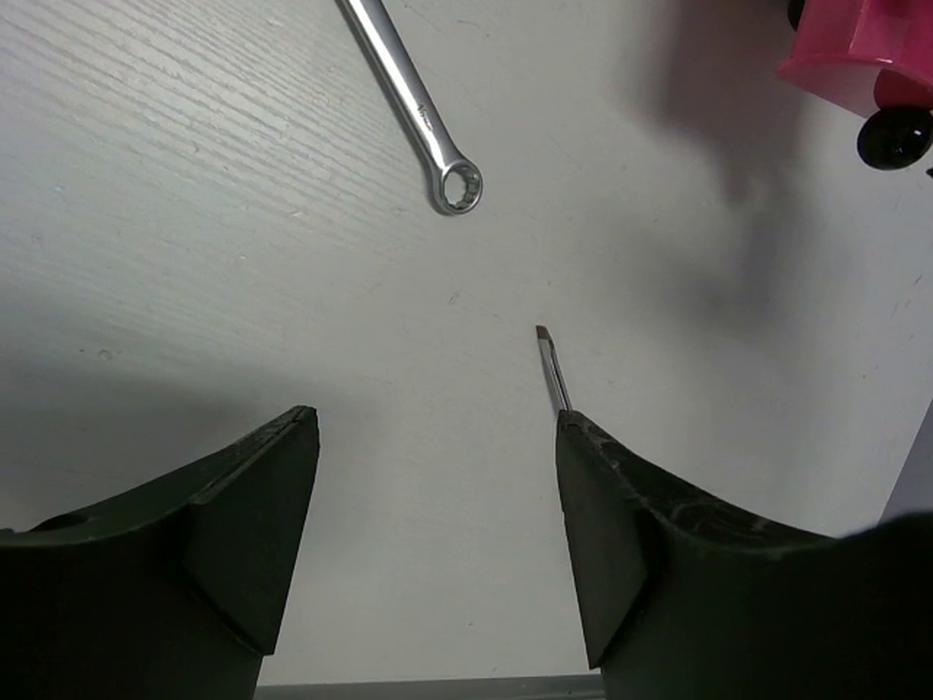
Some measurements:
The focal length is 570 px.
Input: Locate the silver wrench and estimate the distance from the camera (cm). (Use "none" if it's out of view.)
Output: 416,102, 22.9 centimetres
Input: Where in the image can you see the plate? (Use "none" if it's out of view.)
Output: none
